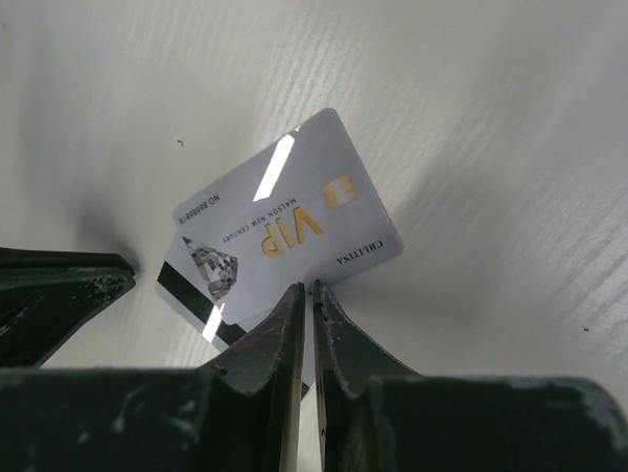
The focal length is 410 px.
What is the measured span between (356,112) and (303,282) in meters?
0.06

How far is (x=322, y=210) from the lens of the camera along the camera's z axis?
142mm

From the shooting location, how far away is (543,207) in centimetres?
11.1

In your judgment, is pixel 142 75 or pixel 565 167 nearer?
pixel 565 167

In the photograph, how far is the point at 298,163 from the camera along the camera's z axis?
14.2 centimetres

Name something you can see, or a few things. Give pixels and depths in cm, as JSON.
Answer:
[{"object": "VIP card", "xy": [283, 218], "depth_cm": 15.0}]

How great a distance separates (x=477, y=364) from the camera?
0.13 meters

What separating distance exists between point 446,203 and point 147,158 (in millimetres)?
123

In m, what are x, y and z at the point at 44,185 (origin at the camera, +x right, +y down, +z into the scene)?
(-0.139, -0.026, 0.211)

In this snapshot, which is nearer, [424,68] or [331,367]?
[331,367]

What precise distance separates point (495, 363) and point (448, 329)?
1.7 centimetres

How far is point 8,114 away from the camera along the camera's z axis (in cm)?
21.0

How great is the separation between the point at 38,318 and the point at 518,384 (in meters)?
0.19

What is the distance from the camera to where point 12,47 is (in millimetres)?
197

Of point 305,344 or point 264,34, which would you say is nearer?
point 264,34

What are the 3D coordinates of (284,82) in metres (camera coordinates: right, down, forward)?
(-0.010, -0.052, 0.137)

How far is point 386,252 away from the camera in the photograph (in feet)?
0.44

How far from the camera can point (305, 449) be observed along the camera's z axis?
0.564ft
